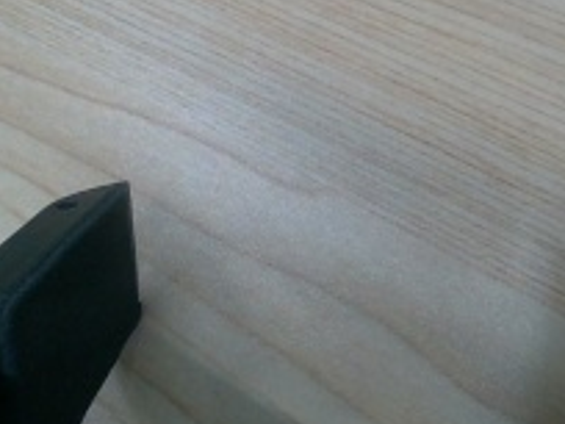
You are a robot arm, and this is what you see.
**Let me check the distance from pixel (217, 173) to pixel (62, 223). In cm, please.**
4.5 cm

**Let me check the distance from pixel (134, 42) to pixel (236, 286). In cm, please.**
6.0 cm

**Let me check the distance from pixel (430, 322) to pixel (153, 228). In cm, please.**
5.1 cm

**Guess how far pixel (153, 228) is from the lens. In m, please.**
0.111 m

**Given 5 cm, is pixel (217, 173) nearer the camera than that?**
No

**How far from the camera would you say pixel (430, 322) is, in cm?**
10.0 cm

